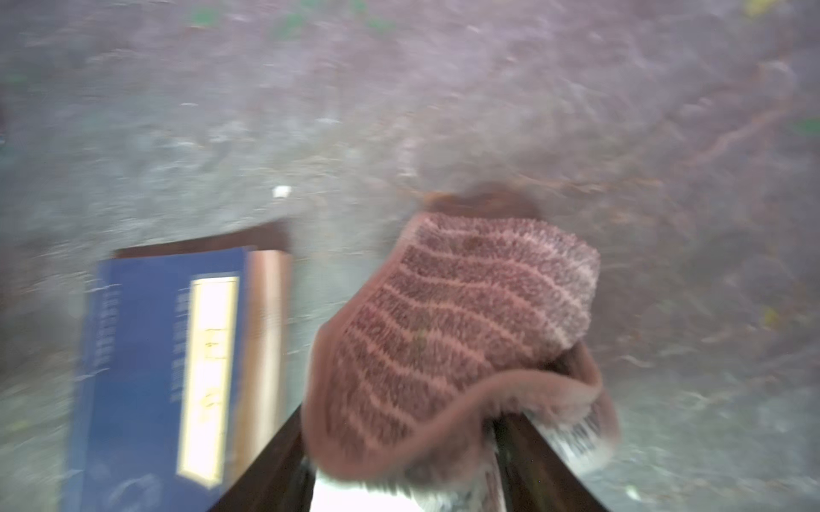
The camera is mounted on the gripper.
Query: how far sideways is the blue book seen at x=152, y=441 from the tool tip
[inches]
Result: 5.6 inches left.
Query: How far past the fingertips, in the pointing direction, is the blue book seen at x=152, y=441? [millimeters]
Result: 35 millimeters.
